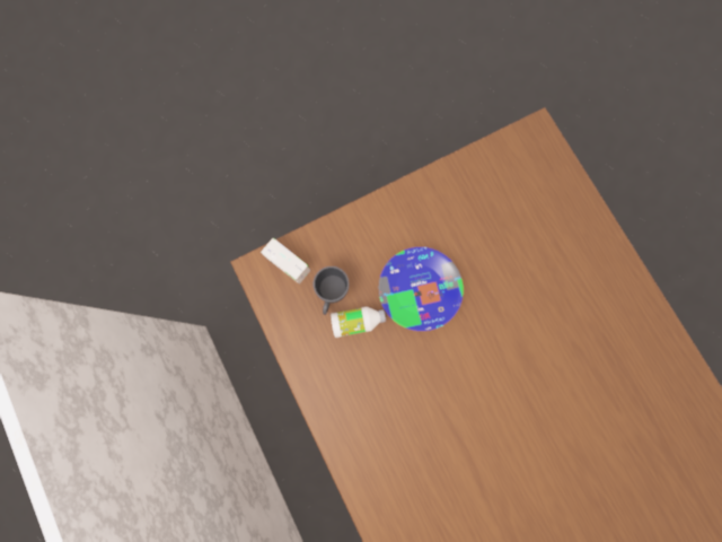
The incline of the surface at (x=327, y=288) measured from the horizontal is 1°.
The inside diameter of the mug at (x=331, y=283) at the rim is 0.080 m.
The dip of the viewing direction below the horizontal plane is 80°.
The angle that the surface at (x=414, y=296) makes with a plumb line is 90°.
